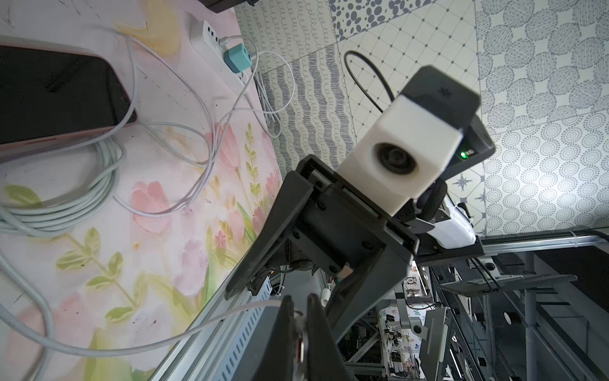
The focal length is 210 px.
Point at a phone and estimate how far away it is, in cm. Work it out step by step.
Location: (64, 98)
Edges: (65, 51), (65, 138)
Span in the image = 138 - 51 = 87 px
True span ≈ 8.4 cm
Depth = focal length * true span / span in the image = 210 * 8.4 / 87 = 20.3 cm
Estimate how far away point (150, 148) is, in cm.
30.1
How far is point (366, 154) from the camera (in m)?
0.112
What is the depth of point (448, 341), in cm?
54.6
